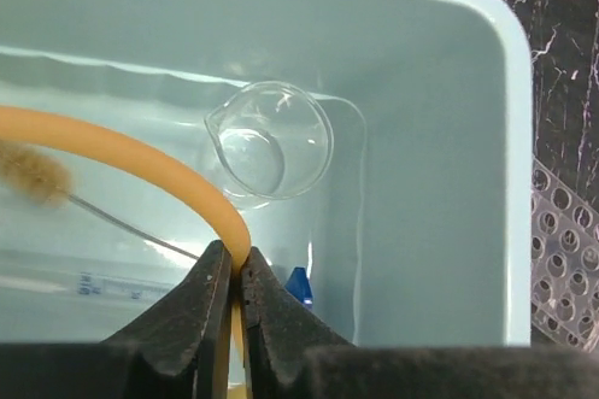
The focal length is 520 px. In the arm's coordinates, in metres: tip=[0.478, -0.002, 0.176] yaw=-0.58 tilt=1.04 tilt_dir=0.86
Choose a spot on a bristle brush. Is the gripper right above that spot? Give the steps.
Bristle brush: pixel (16, 164)
Spot straight below the gripper: (234, 256)
Gap right in the picture: about -0.088 m
Gap up in the picture: about 0.052 m
Picture right, in the arm's axes = (cos(yaw), sin(yaw)) = (cos(-0.58), sin(-0.58)) = (0.836, -0.548)
Picture up, in the arm's axes = (-sin(yaw), cos(yaw)) = (0.548, 0.836)
Move = gap right * picture right + gap up * picture up = -0.088 * (0.836, -0.548) + 0.052 * (0.548, 0.836) = (-0.045, 0.092) m
New position = tip + move = (0.478, -0.002) + (-0.045, 0.092) = (0.433, 0.090) m
Length of the move = sqrt((-0.045)^2 + 0.092^2) = 0.102 m
Lined up (within 0.02 m)? 0.102 >= 0.02, so no
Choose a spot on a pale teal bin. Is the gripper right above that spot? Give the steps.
Pale teal bin: pixel (93, 11)
Spot straight below the gripper: (234, 256)
Gap right in the picture: about -0.046 m
Gap up in the picture: about 0.104 m
Picture right, in the arm's axes = (cos(yaw), sin(yaw)) = (cos(-0.58), sin(-0.58)) = (0.836, -0.548)
Picture up, in the arm's axes = (-sin(yaw), cos(yaw)) = (0.548, 0.836)
Move = gap right * picture right + gap up * picture up = -0.046 * (0.836, -0.548) + 0.104 * (0.548, 0.836) = (0.019, 0.112) m
New position = tip + move = (0.478, -0.002) + (0.019, 0.112) = (0.497, 0.110) m
Length of the move = sqrt(0.019^2 + 0.112^2) = 0.114 m
Lined up (within 0.02 m)? 0.114 >= 0.02, so no
